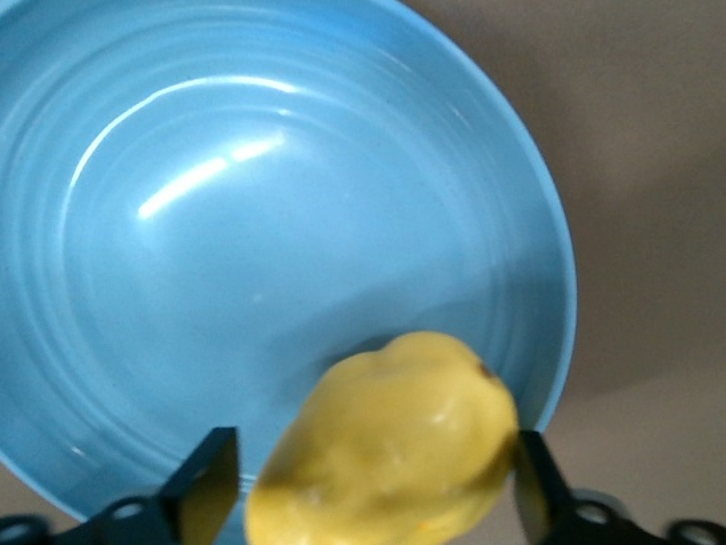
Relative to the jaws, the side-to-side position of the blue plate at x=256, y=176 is 3.8 centimetres to the left.
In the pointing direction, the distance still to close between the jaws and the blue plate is 0.6 centimetres.
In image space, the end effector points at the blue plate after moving up.
